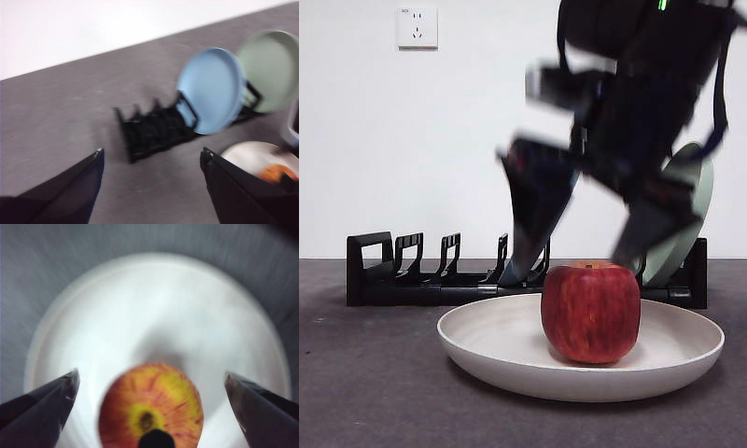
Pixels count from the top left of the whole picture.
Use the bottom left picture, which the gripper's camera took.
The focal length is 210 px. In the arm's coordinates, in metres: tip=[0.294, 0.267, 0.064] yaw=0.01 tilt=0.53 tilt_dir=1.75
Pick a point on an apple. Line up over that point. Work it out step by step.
Apple: at (152, 408)
Spot straight below the gripper: (153, 375)
Offset right in the image ≈ 0.002 m
Offset up in the image ≈ -0.017 m
Image right, in the arm's axes = (cos(yaw), sin(yaw)) = (cos(0.01), sin(0.01)) = (1.000, 0.010)
Image up, in the arm's axes = (-sin(yaw), cos(yaw)) = (-0.010, 1.000)
Move = offset right × image right + offset up × image up = 0.002 × (1.000, 0.010) + (-0.017) × (-0.010, 1.000) = (0.002, -0.017) m
Goal = tip + move = (0.294, 0.267) + (0.002, -0.017) = (0.296, 0.250) m
Length of the move = √(0.002² + (-0.017)²) = 0.017 m
Already lined up (within 0.02 m)? 0.017 < 0.02, so yes
